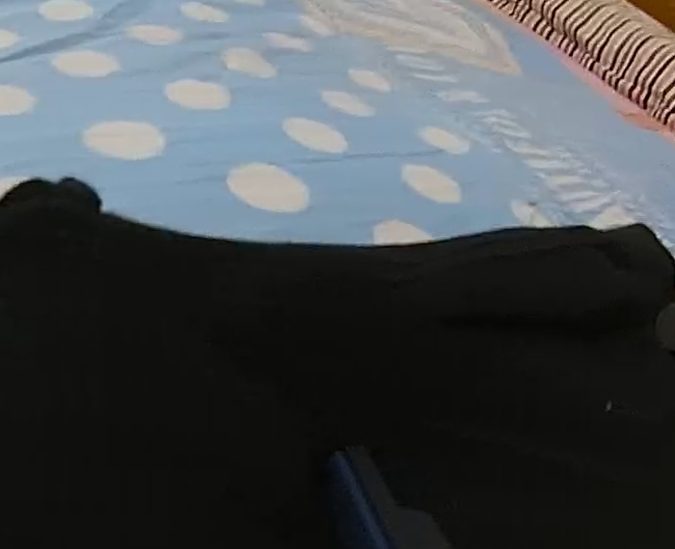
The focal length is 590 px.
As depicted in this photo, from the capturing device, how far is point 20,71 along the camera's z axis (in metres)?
0.221

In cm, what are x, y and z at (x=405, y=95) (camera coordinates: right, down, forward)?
(4.6, -10.9, 35.3)

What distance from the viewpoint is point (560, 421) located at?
0.168m

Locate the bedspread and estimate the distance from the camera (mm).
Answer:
(26, 106), 203 mm

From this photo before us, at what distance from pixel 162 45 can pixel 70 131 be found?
4.32 inches

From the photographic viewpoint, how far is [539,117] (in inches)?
17.16

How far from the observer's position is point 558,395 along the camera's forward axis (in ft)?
0.569

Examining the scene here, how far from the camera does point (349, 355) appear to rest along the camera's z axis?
14.9 centimetres

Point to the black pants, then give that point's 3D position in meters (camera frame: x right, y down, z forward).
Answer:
(296,386), at (-0.009, 0.026, 0.137)

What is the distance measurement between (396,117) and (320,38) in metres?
0.106

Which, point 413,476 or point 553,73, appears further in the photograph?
point 553,73

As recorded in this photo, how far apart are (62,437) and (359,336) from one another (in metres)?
0.083

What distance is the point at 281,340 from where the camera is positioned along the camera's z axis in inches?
5.56

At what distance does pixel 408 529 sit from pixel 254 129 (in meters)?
0.193

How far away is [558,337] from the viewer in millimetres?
189

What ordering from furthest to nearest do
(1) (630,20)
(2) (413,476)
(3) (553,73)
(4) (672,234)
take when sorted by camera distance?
(1) (630,20) > (3) (553,73) > (4) (672,234) > (2) (413,476)

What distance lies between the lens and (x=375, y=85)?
1.135 ft

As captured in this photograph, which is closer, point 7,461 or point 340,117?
point 7,461

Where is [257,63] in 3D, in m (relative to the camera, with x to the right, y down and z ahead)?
(-0.039, -0.116, 0.307)
